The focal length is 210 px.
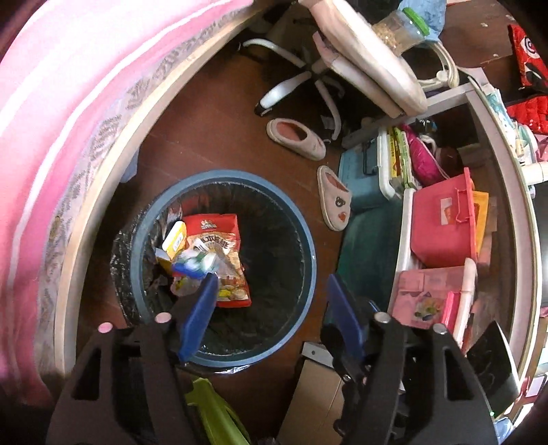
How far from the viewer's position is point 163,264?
1.193 ft

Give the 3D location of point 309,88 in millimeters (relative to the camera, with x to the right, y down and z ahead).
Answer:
(178, -651, 868)

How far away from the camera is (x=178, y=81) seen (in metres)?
0.314

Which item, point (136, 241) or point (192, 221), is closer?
point (136, 241)

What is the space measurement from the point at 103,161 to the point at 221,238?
10.11 inches

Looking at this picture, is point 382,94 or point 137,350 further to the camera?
point 382,94

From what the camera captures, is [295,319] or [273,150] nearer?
[295,319]

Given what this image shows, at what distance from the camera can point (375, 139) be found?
71.8 centimetres

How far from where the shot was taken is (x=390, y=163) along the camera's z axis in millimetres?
648

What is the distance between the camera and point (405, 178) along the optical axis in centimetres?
60.7

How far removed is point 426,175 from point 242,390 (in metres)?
0.968

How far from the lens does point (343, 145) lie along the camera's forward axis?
0.915 meters

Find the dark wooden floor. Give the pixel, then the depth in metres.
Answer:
[212, 136], 0.582 metres

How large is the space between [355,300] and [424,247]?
21.11 inches

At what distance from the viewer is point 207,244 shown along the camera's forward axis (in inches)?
15.98

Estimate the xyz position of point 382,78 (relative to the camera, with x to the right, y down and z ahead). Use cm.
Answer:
(27.8, -36.7, 38.9)

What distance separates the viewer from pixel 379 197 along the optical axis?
681mm
